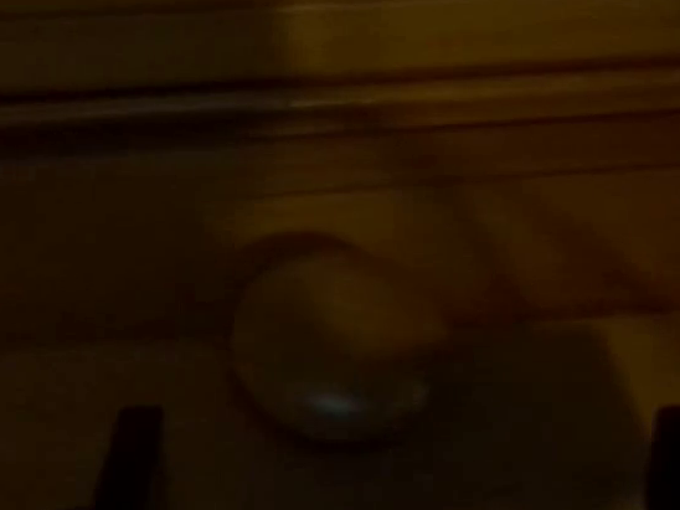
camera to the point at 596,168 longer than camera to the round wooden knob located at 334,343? yes
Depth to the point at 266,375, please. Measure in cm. about 18.3 centimeters
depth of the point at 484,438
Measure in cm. about 19.1 centimeters
